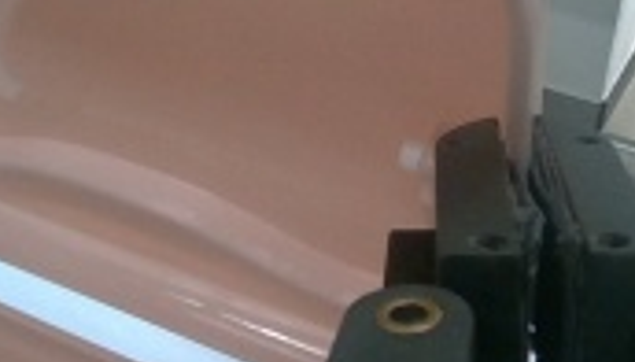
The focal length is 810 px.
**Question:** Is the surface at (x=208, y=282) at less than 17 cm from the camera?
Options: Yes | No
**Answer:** No

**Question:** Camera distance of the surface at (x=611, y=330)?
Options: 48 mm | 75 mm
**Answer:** 75 mm

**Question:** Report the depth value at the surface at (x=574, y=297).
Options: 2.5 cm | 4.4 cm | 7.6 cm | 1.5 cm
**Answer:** 7.6 cm

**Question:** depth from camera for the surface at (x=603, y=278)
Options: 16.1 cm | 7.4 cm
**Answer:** 7.4 cm

